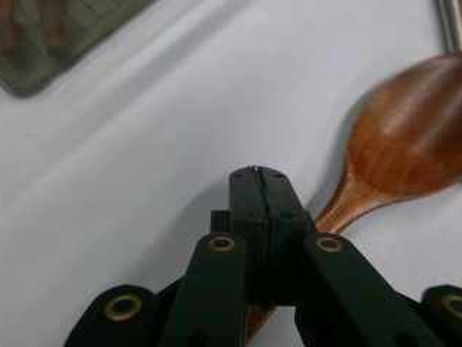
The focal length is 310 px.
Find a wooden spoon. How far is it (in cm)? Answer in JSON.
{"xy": [426, 125], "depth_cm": 11.0}
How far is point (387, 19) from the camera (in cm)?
14.1
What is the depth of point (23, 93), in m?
0.128
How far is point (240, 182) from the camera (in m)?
0.092
